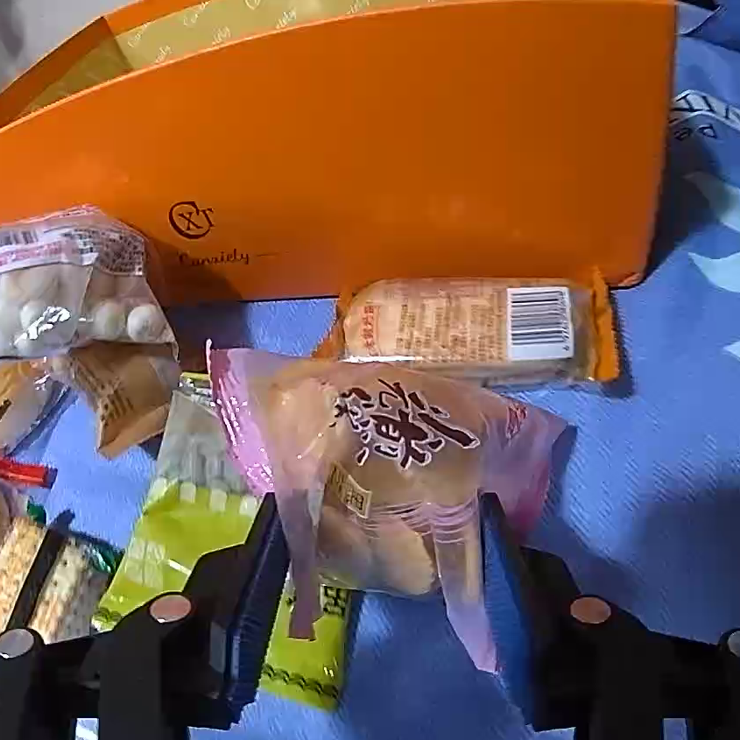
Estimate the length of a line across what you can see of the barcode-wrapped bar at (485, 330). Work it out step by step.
Physical size ≈ 9.9 cm
Opposite edges: (329, 335), (613, 326)
Size in the image = √((613 − 329)² + (335 − 326)²) = 284 px
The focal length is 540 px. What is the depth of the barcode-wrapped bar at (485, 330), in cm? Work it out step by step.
Distance from the camera = focal length × physical size ÷ size in the image = 540 × 9.9 ÷ 284 = 18.8 cm
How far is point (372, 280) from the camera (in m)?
0.216
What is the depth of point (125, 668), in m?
0.061
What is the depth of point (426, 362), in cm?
17.6
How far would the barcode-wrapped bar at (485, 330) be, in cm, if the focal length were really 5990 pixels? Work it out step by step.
Distance from the camera = focal length × physical size ÷ size in the image = 5990 × 9.9 ÷ 284 = 208.8 cm
